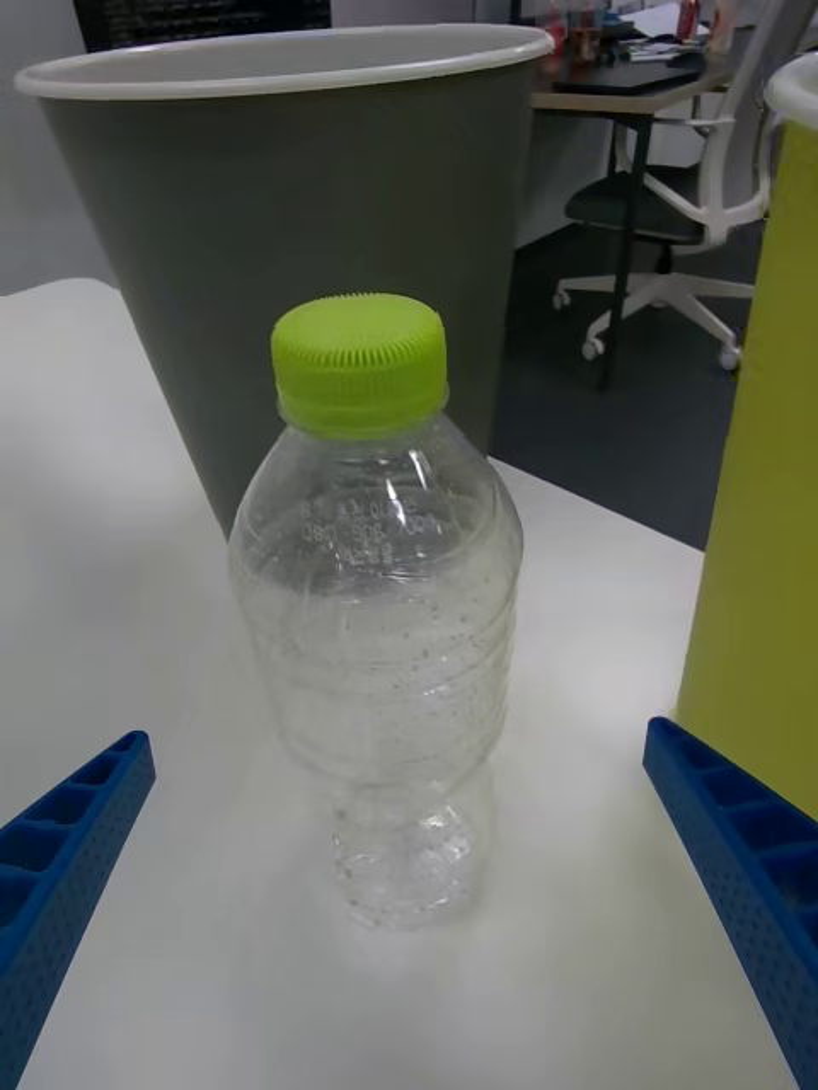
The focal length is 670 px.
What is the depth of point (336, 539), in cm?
12.2
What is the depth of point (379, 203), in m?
0.22
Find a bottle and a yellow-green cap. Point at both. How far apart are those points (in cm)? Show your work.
Bottle: pixel (375, 581), depth ≈ 12.3 cm
Yellow-green cap: pixel (336, 365), depth ≈ 10.9 cm
Offset in the image plane ≈ 3.6 cm
Depth offset = 12.3 − 10.9 = 1.4 cm
Distance = √(offset in the image plane² + depth offset²) = √(3.6² + 1.4²) = 3.9 cm
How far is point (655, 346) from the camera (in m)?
2.17
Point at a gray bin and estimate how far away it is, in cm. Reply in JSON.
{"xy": [213, 195], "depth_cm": 21.5}
